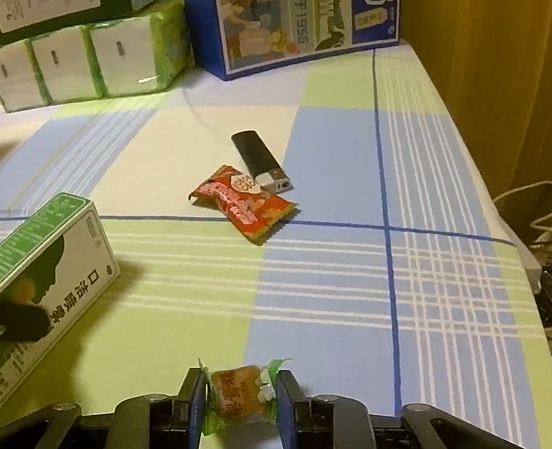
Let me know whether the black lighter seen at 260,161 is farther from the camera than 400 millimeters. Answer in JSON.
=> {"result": false}
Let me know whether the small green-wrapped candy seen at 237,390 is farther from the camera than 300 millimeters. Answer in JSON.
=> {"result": false}
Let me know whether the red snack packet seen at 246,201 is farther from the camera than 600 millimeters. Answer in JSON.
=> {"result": false}
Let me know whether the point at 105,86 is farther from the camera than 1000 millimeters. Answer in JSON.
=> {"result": false}
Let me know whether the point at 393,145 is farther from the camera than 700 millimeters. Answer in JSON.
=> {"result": false}
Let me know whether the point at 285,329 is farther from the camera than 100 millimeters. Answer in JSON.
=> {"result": true}
